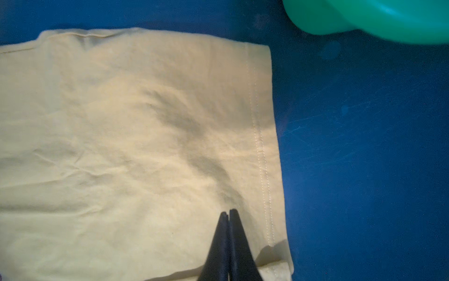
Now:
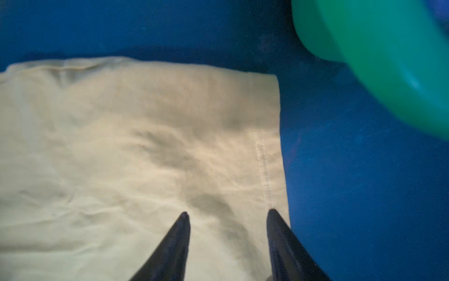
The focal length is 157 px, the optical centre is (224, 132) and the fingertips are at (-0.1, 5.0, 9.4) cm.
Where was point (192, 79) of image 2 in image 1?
[196, 46]
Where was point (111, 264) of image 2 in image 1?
[111, 229]
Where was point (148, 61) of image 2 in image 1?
[160, 30]
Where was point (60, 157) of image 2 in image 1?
[75, 116]
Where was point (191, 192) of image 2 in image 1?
[192, 152]
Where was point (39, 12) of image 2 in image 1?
out of view
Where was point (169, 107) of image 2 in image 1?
[175, 70]
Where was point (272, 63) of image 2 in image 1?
[265, 39]
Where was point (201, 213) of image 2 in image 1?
[199, 173]
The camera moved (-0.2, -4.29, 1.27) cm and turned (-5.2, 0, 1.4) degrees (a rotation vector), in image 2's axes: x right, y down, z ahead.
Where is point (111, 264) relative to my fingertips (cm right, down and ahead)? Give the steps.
In image 1: (111, 229)
Lens distortion: small
Without the rotation = (111, 229) rotated by (5.2, 0, -1.4) degrees = (119, 213)
Parallax in y = 213 − 264 = -51 px
Pixels from centre = 213 − 132 = 81 px
Depth = (focal length × move down − pixels from centre × move ahead) / parallax = (157 × (-4.29) − 81 × 1.27) / (-51) = (-673.53 − 102.87) / (-51) = -776.4 / (-51) = 15.2 cm
Right of the camera ≈ -10.9 cm
Down from the camera ≈ 11.9 cm
Offset = (right, down, depth) − fingertips = (-10.9, 11.9, 15.2) − (-0.1, 5.0, 9.4) = (-10.8, 6.9, 5.8) cm
Is that point where the fingertips would close? no
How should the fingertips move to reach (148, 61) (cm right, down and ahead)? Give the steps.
In image 1: (160, 30)
Lens distortion: small, but non-square pixels can throw off triangulation
Depth by eye ≈ 11.8 cm
Right of the camera ≈ -5.7 cm
Down from the camera ≈ -5.0 cm
Offset = (right, down, depth) − fingertips = (-5.7, -5.0, 11.8) − (-0.1, 5.0, 9.4) = (-5.6, -10.0, 2.4) cm
Is that point where the fingertips would close? no
